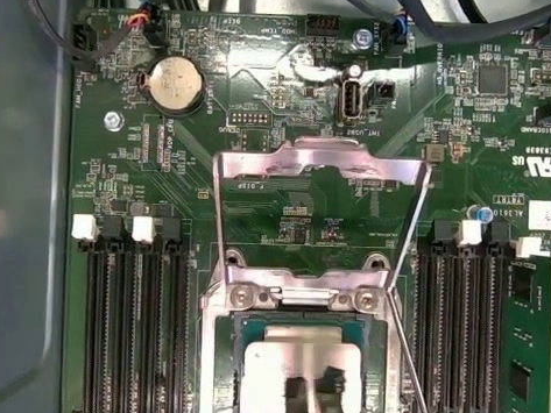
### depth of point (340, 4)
7.5 in

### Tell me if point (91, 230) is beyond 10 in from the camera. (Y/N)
N

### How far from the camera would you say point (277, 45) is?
7.0 in

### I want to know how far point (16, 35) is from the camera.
5.6 in

